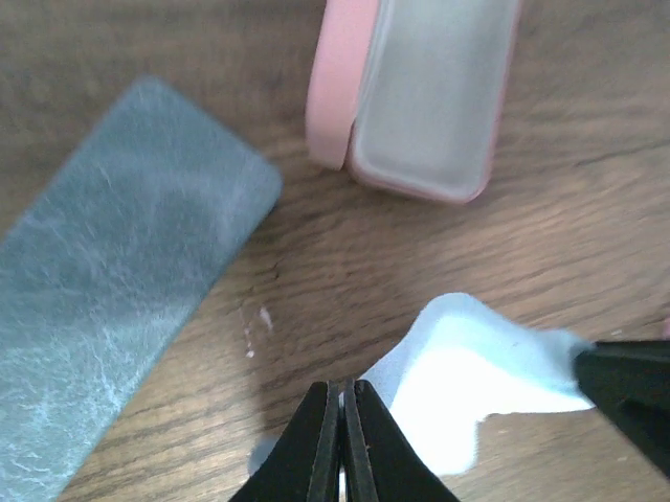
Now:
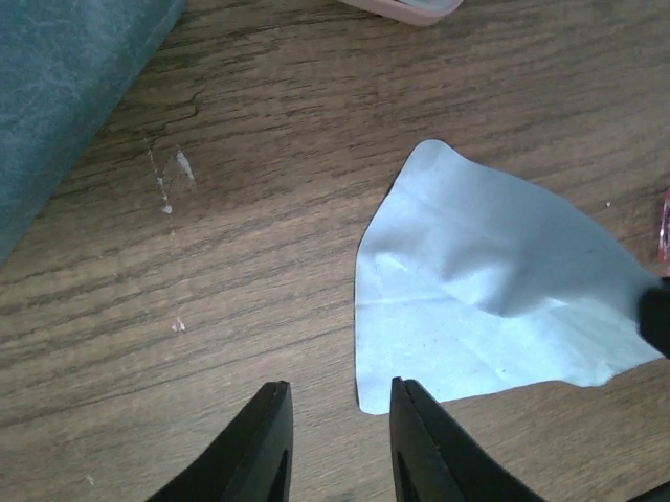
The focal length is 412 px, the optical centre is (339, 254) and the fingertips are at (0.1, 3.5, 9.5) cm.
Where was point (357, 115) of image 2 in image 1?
[401, 272]
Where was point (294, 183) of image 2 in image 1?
[352, 328]
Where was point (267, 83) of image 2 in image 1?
[332, 251]
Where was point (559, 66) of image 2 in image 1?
[561, 224]
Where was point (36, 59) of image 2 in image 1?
[182, 263]
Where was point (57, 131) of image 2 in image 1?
[189, 311]
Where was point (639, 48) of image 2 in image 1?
[624, 207]
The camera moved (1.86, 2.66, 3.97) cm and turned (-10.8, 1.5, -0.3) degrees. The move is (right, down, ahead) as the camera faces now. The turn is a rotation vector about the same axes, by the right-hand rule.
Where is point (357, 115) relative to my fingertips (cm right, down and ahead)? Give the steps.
Same point in image 1: (401, 272)
Lens distortion: small
With the camera's turn undone = (401, 272) rotated by (10.8, -1.5, 0.3) degrees = (391, 194)
Disparity in y = 194 − 115 = 79 px
Pixels from centre = 194 − 254 = -60 px
Depth = (focal length × move down − pixels from centre × move ahead) / disparity = (412 × 2.66 − (-60) × 3.97) / 79 = (1095.92 − (-238.2)) / 79 = 1334.12 / 79 = 16.9 cm
Right of the camera = (x − centre x) × depth / focal length = (357 − 339) × 16.9 / 412 = 0.7 cm
Down from the camera = (y − centre y) × depth / focal length = (115 − 254) × 16.9 / 412 = -5.7 cm
Offset = (right, down, depth) − fingertips = (0.7, -5.7, 16.9) − (0.1, 3.5, 9.5) = (0.6, -9.2, 7.4) cm
If I closed now, would that point be between the fingertips? no
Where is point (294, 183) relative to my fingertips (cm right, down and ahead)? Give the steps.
Same point in image 1: (352, 328)
Lens distortion: small
With the camera's turn undone = (352, 328) rotated by (10.8, -1.5, 0.3) degrees = (341, 250)
Disparity in y = 250 − 183 = 67 px
Pixels from centre = 250 − 254 = -4 px
Depth = (focal length × move down − pixels from centre × move ahead) / disparity = (412 × 2.66 − (-4) × 3.97) / 67 = (1095.92 − (-15.88)) / 67 = 1111.8 / 67 = 16.6 cm
Right of the camera = (x − centre x) × depth / focal length = (294 − 339) × 16.6 / 412 = -1.8 cm
Down from the camera = (y − centre y) × depth / focal length = (183 − 254) × 16.6 / 412 = -2.9 cm
Offset = (right, down, depth) − fingertips = (-1.8, -2.9, 16.6) − (0.1, 3.5, 9.5) = (-1.9, -6.4, 7.1) cm
If I closed now, would that point be between the fingertips? no
